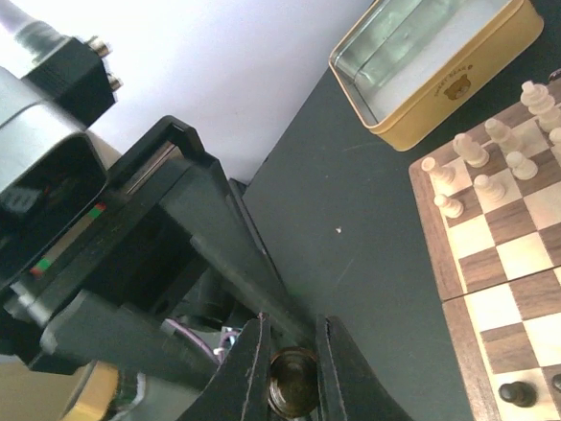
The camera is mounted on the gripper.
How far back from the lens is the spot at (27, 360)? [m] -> 0.128 metres.
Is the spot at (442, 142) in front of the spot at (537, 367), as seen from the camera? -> No.
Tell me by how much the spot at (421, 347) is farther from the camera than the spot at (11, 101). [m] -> 0.260 metres.
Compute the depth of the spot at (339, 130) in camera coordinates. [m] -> 0.532 metres.
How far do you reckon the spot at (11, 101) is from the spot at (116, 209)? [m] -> 0.062 metres.
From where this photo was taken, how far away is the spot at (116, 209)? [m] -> 0.129 metres.
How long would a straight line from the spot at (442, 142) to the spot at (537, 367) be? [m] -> 0.227 metres.
